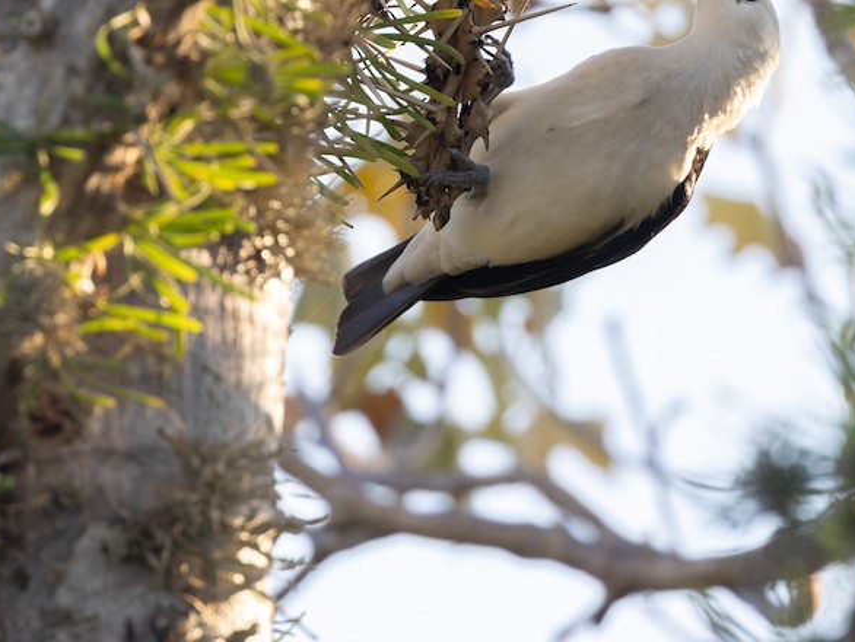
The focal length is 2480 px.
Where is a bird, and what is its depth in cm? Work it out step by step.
Position in the image: (582, 159)
Opposite edges: (334, 352), (768, 2)
Size in pixels = sqrt((768 - 334)^2 + (352 - 2)^2) = 558 px
True size ≈ 25.0 cm
Depth = focal length * true size / size in pixels = 2480 * 25.0 / 558 = 111.1 cm
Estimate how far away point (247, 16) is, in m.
0.710
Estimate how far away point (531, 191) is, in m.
1.086
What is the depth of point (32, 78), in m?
0.697
